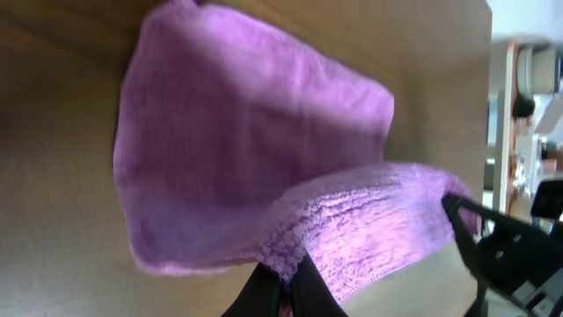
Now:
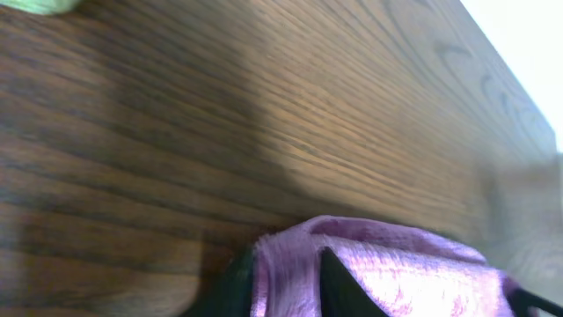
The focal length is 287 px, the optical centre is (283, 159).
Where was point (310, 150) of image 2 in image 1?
out of view
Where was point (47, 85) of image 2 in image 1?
out of view
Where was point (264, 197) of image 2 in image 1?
out of view
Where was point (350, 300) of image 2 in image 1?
on the gripper
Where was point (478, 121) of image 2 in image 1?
out of view
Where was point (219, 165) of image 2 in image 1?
out of view
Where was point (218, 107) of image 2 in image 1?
out of view
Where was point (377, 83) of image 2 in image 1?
out of view
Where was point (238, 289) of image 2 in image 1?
on the gripper
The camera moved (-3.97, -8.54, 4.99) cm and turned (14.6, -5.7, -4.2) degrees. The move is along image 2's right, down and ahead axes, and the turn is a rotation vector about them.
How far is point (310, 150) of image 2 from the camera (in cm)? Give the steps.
In image 1: out of view, so can't triangulate
Depth ≈ 17.1 cm
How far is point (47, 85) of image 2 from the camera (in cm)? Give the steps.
In image 1: out of view, so can't triangulate
Depth ≈ 9.6 cm
